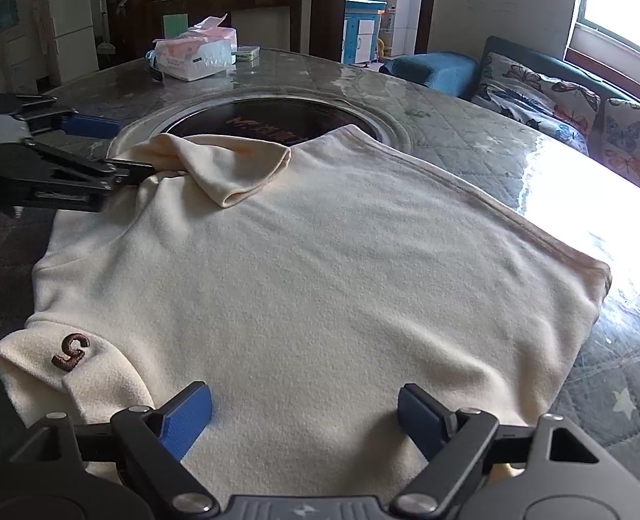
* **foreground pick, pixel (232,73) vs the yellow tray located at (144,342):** not in the image
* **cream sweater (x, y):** (315,273)
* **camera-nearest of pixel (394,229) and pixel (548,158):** pixel (394,229)
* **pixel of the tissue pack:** (196,55)
